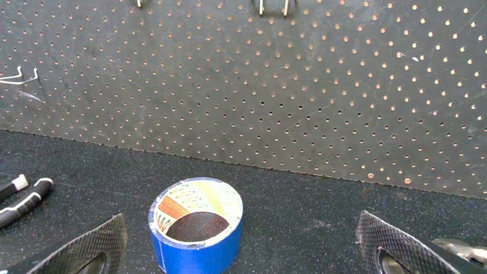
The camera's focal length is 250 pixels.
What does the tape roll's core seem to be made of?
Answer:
It seems to be made of cardboard.
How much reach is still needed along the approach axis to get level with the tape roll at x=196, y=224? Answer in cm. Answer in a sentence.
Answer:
The approach depth from the fingertips to the tape roll at x=196, y=224 is about 13.1 cm.
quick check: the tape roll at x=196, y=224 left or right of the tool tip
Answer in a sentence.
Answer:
In the photo, the tape roll at x=196, y=224 is found to the left of the gripper.
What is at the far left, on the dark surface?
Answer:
Two black, pen-like objects with rounded ends are there.
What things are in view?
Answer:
Tape roll, pegboard with hooks, black pen-like objects, gripper fingers, dark surface.
